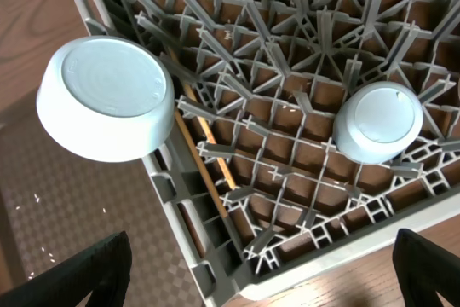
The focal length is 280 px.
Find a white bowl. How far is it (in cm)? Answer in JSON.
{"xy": [105, 103], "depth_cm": 22.3}
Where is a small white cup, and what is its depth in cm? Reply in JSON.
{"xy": [377, 126], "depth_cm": 21.3}
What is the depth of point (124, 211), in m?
0.384
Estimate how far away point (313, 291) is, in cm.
32.3
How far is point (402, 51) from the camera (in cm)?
26.4
